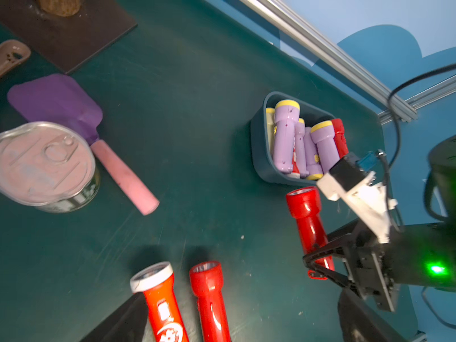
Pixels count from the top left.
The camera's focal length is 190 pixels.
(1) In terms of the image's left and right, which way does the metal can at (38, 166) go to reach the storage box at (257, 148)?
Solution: right
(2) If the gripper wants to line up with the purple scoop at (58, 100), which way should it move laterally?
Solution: left
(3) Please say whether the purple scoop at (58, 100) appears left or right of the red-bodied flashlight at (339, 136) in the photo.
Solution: left
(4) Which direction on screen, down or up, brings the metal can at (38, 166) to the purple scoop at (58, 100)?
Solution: up
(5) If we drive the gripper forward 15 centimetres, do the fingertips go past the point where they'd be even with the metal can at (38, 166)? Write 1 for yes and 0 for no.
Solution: 1
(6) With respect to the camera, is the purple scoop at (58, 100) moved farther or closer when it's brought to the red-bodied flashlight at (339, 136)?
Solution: farther
